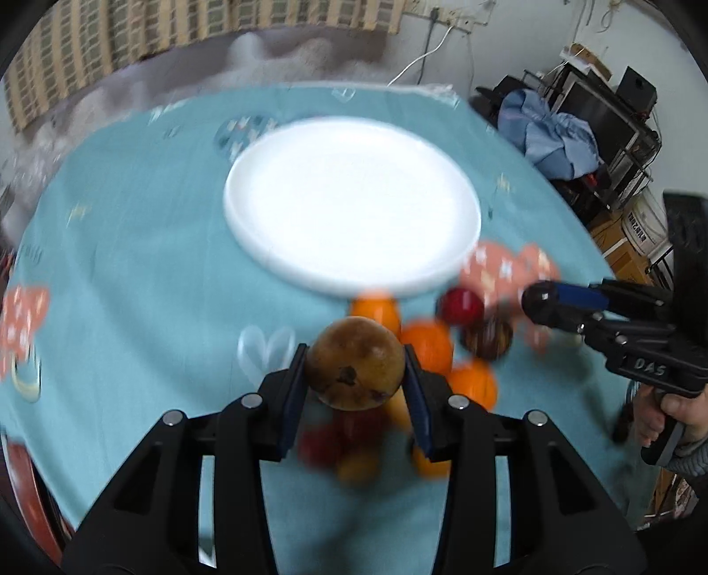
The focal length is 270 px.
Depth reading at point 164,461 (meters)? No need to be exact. approximately 0.04m
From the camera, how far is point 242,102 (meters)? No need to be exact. approximately 0.36m
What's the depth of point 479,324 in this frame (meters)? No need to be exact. approximately 0.20m
